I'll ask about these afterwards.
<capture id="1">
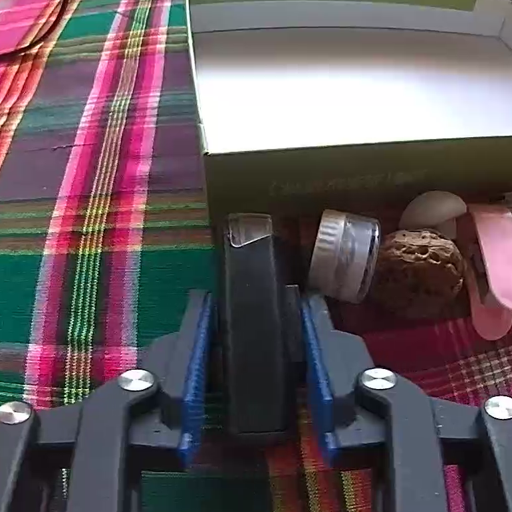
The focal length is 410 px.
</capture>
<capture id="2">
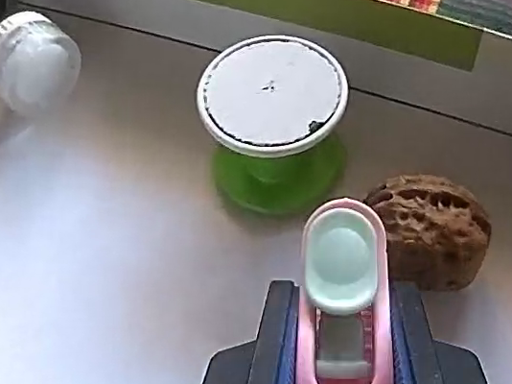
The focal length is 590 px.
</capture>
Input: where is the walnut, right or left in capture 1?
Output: right
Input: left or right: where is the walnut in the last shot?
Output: right
